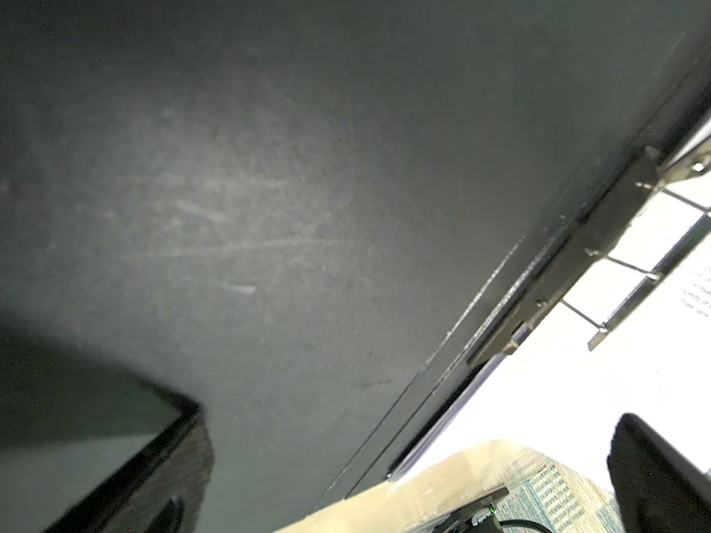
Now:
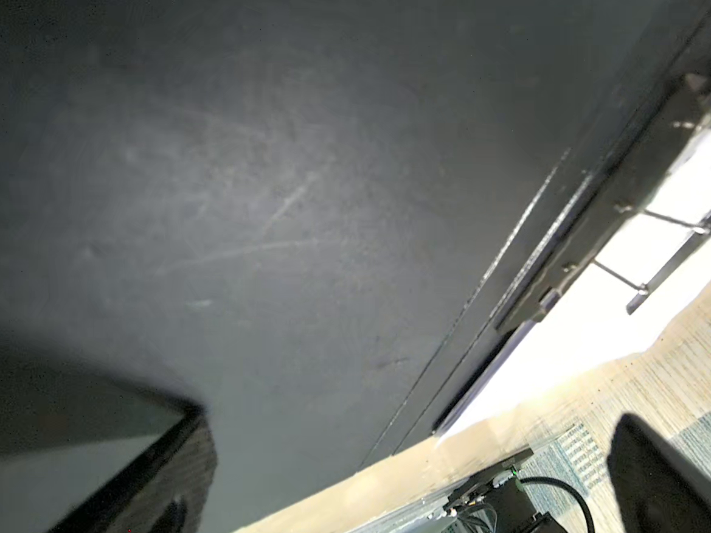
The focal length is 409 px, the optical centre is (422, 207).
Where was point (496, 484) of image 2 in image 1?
[475, 522]
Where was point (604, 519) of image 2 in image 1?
out of view
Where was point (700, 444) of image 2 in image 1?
hidden
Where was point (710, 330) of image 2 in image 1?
hidden
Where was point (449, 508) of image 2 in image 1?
out of view
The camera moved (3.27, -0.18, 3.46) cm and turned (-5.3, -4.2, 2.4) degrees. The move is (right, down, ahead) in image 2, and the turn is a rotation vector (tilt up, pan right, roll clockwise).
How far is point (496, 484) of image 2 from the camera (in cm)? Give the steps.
Same point in image 1: (475, 522)
Lens distortion: small, but non-square pixels can throw off triangulation
Estimated depth ~ 58.2 cm
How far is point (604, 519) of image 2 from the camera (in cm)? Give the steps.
Same point in image 1: out of view, so can't triangulate
Estimated depth ~ 74.2 cm
